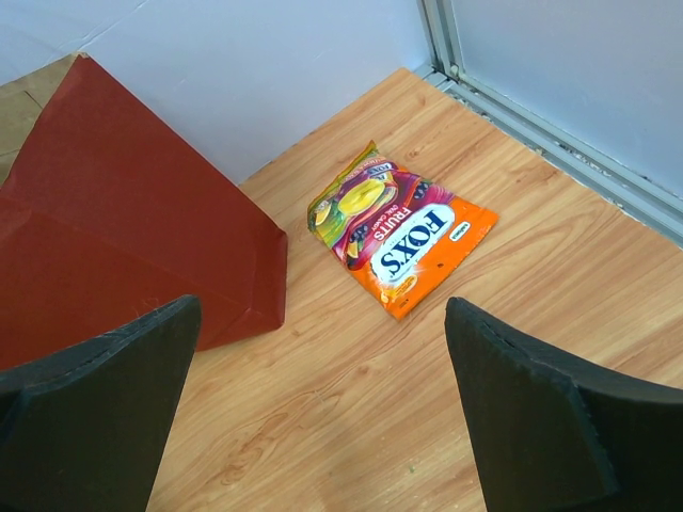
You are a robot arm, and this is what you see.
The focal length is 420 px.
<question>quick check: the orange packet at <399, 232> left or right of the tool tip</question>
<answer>Right.</answer>
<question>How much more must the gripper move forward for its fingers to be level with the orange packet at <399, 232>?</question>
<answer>Around 19.2cm.</answer>
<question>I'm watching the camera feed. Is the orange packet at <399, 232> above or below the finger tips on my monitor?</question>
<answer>Above.</answer>
